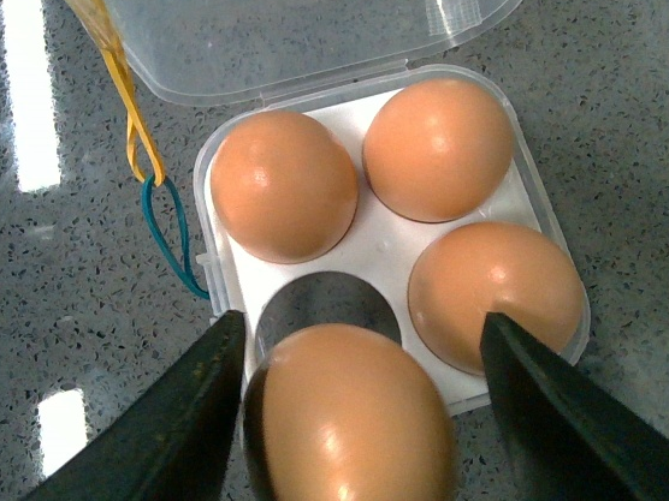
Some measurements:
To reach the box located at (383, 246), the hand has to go right.
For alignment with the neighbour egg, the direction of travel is right.
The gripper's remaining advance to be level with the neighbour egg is 1.3 cm.
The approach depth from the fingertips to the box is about 4.4 cm.
